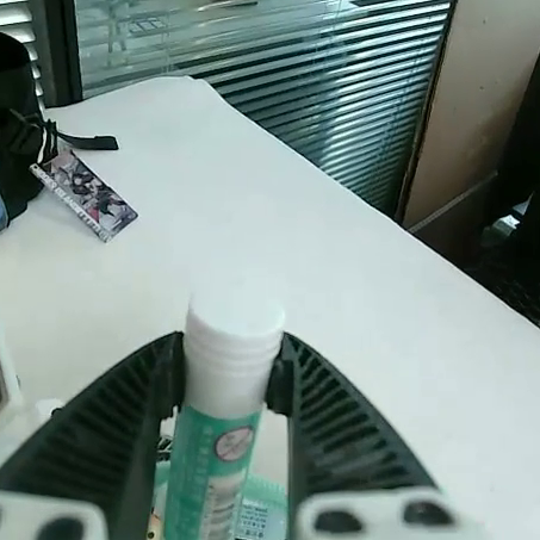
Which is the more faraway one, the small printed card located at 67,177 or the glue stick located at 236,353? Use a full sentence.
Checking the small printed card located at 67,177 against the glue stick located at 236,353, the farther from the camera turns out to be the small printed card.
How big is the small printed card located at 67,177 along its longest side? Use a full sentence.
Tip to tip, the small printed card located at 67,177 measures about 3.7in.
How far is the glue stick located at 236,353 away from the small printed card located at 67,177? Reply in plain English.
Straight-line distance, the glue stick located at 236,353 to the small printed card located at 67,177: 17.1in.
